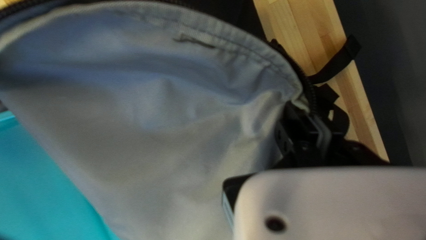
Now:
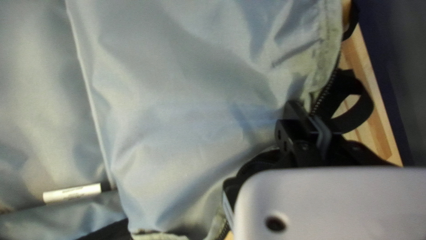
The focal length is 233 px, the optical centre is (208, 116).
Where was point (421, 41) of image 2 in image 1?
[423, 94]
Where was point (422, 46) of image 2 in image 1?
[424, 98]
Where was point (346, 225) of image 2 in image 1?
on the gripper
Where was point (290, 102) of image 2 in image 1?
moved
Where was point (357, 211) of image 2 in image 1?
on the gripper
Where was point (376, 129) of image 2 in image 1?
hidden
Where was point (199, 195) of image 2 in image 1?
out of view
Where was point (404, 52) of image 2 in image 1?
[407, 102]
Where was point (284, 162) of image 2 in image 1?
on the gripper
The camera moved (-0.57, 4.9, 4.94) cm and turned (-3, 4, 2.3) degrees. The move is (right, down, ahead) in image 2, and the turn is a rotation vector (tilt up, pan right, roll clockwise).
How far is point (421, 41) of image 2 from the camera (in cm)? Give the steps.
Match in image 1: (423, 94)
Lens distortion: small
Corrected for the turn = (423, 94) rotated by (3, -4, -2.3) degrees = (395, 75)
Shift in y = 75 - 41 = 34 px
Pixels from centre = 75 - 116 = -41 px
Depth = (focal length · move down - pixels from centre · move ahead) / shift = (233 · 4.9 - (-41) · 4.94) / 34 = (1141.7 - (-202.54)) / 34 = 1344.24 / 34 = 39.5 cm
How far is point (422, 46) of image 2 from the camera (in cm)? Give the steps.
Match in image 1: (424, 98)
Lens distortion: small
Corrected for the turn = (424, 98) rotated by (3, -4, -2.3) degrees = (396, 79)
Shift in y = 79 - 46 = 33 px
Pixels from centre = 79 - 116 = -37 px
Depth = (focal length · move down - pixels from centre · move ahead) / shift = (233 · 4.9 - (-37) · 4.94) / 33 = (1141.7 - (-182.78)) / 33 = 1324.48 / 33 = 40.1 cm
